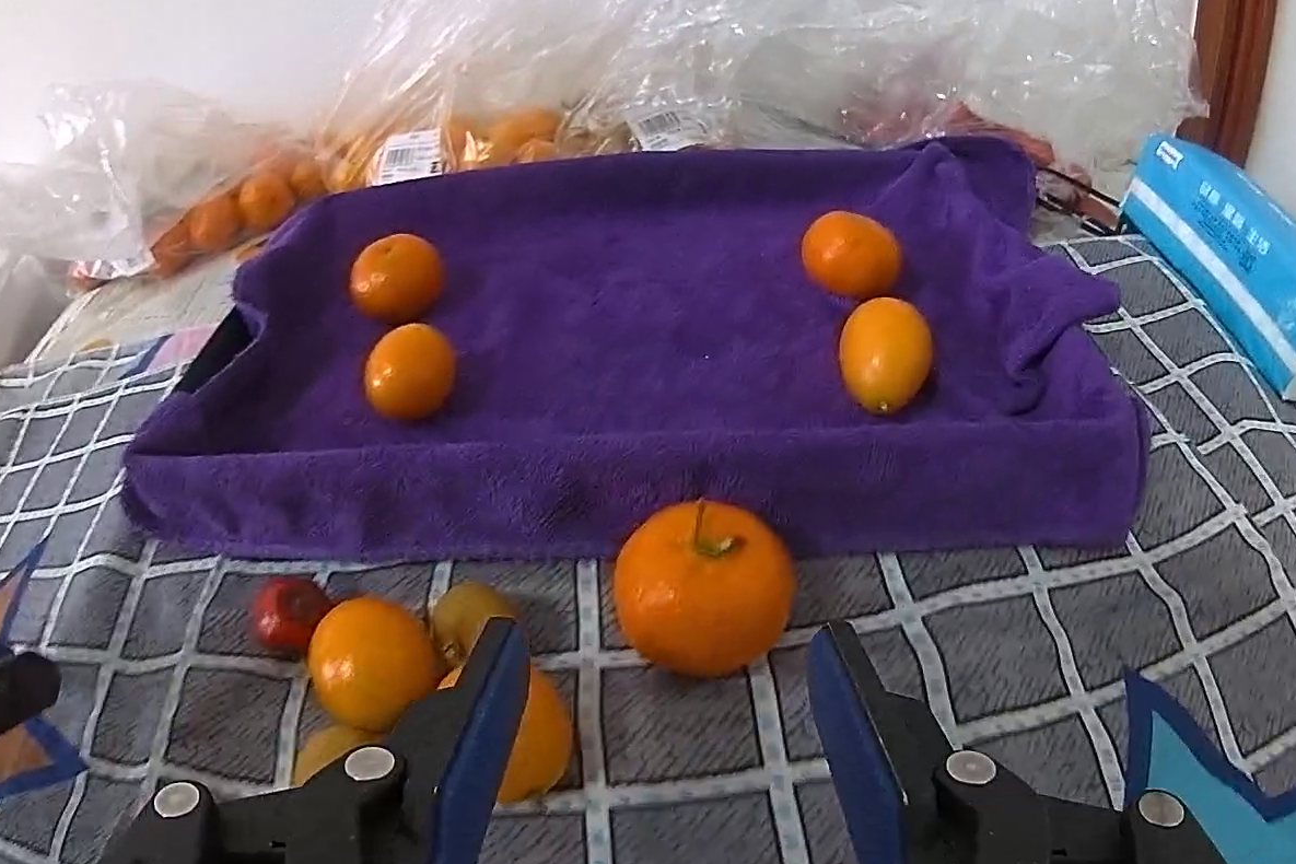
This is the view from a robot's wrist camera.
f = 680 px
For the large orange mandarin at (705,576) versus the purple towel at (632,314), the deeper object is the purple towel.
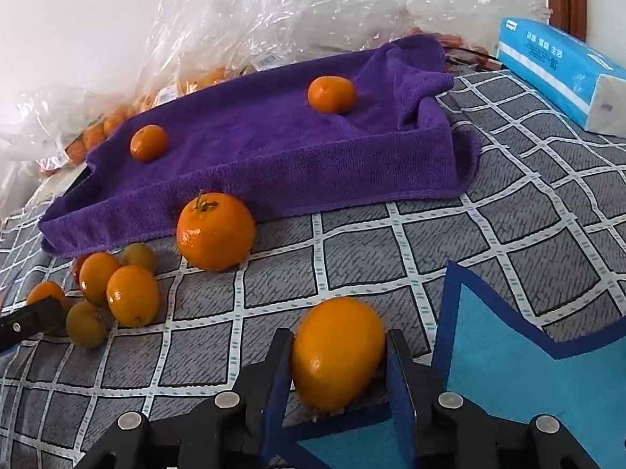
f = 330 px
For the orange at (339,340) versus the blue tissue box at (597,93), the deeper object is the blue tissue box.
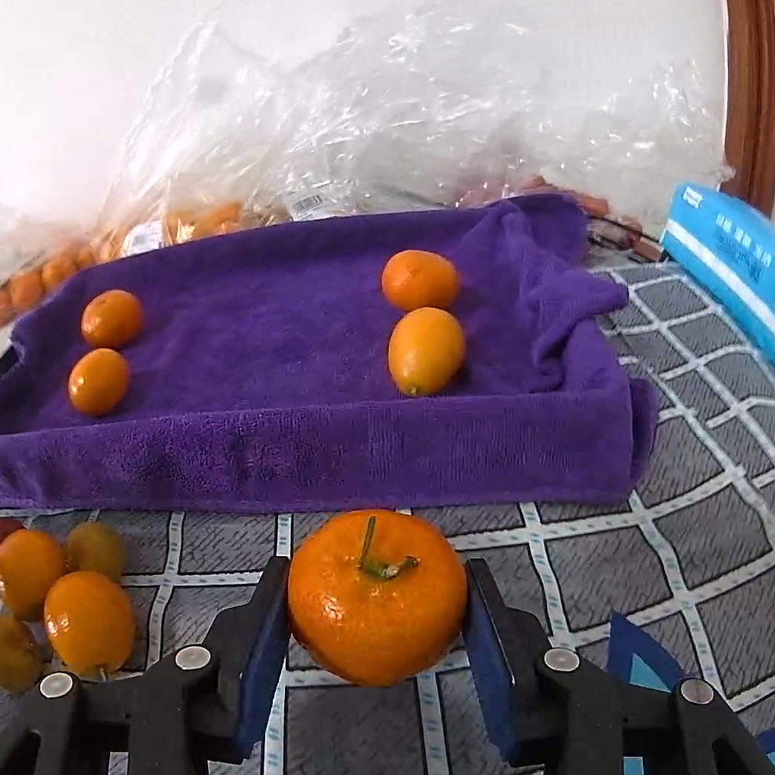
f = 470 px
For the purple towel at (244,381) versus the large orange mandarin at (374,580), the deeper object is the purple towel.
